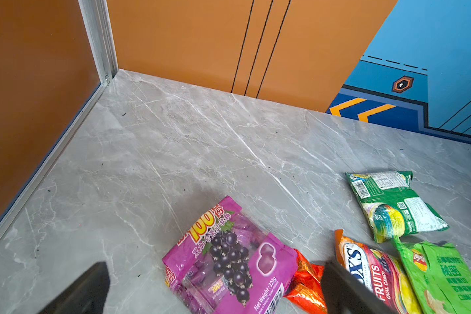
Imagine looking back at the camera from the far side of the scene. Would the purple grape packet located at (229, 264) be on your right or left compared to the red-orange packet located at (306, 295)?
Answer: right
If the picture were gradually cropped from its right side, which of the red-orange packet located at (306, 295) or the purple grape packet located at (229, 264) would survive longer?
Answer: the purple grape packet
